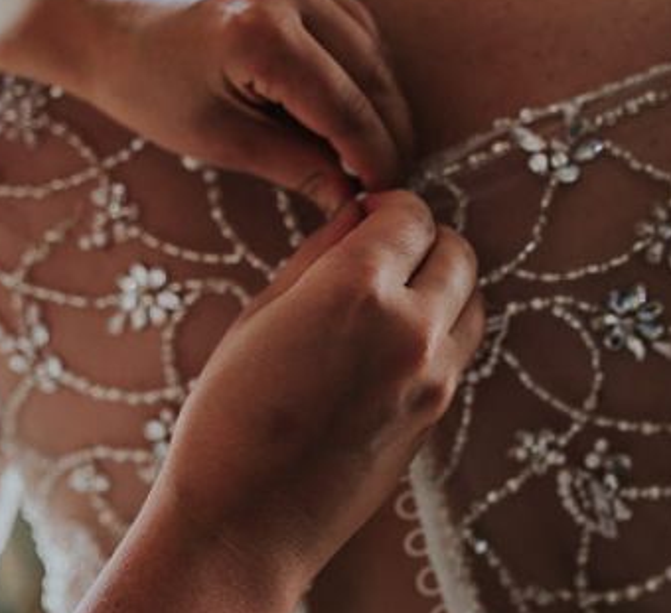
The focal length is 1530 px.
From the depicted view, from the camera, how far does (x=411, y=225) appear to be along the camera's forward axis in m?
0.71

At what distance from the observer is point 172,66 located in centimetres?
75

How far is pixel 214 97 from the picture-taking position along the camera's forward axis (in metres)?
0.75

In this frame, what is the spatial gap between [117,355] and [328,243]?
0.72ft

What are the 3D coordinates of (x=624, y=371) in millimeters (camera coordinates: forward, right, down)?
(842, 159, 36)

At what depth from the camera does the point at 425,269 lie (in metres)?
0.71

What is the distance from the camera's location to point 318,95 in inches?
28.3

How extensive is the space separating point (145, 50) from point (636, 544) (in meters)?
0.39

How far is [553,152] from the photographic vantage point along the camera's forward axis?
0.82 m

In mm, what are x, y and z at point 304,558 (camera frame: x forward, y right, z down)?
(625, -12, 102)

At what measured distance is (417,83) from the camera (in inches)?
32.3

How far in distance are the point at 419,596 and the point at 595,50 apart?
1.07ft

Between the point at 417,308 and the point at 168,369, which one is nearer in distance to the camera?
the point at 417,308

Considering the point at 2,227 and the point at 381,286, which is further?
the point at 2,227

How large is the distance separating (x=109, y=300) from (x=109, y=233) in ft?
0.13

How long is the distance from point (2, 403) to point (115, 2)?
0.28 meters

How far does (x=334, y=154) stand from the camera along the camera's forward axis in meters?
0.77

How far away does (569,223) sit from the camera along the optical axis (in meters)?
0.83

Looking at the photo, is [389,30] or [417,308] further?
[389,30]

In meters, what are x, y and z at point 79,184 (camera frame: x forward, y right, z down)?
(0.87, -0.14, -0.07)

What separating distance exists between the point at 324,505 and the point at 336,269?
0.10 metres
